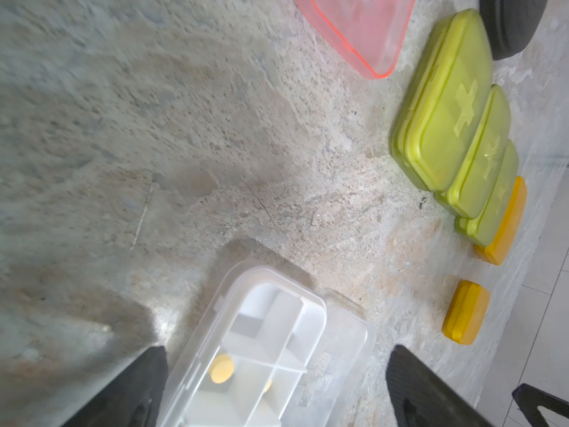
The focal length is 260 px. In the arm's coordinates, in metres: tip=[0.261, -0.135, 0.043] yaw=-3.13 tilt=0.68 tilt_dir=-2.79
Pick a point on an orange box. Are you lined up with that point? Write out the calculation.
Orange box: at (492, 253)
Where the gripper would land, going straight down: (240, 315)
Gap right in the picture ~ 0.313 m
Gap up in the picture ~ -0.049 m (measured in the arm's xy plane; from this camera angle, the point appears above the landing spot)
Picture right, in the arm's axes = (cos(yaw), sin(yaw)) = (cos(-3.13), sin(-3.13)) = (-1.000, -0.012)
Picture up, in the arm's axes = (-sin(yaw), cos(yaw)) = (0.012, -1.000)
Move = gap right * picture right + gap up * picture up = 0.313 * (-1.000, -0.012) + (-0.049) * (0.012, -1.000) = (-0.314, 0.045) m
Goal = tip + move = (0.261, -0.135) + (-0.314, 0.045) = (-0.053, -0.090) m
Distance to move = sqrt((-0.314)**2 + 0.045**2) = 0.317 m
Lined up (within 0.02 m)? 0.317 >= 0.02, so no
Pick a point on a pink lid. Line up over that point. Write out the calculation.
Pink lid: at (357, 2)
Where the gripper would land, going straight down: (240, 315)
Gap right in the picture ~ 0.070 m
Gap up in the picture ~ 0.131 m
Picture right, in the arm's axes = (cos(yaw), sin(yaw)) = (cos(-3.13), sin(-3.13)) = (-1.000, -0.012)
Picture up, in the arm's axes = (-sin(yaw), cos(yaw)) = (0.012, -1.000)
Move = gap right * picture right + gap up * picture up = 0.070 * (-1.000, -0.012) + 0.131 * (0.012, -1.000) = (-0.068, -0.132) m
Goal = tip + move = (0.261, -0.135) + (-0.068, -0.132) = (0.193, -0.267) m
Distance to move = sqrt((-0.068)**2 + (-0.132)**2) = 0.148 m
Lined up before the move (within 0.02 m)? 0.148 >= 0.02, so no
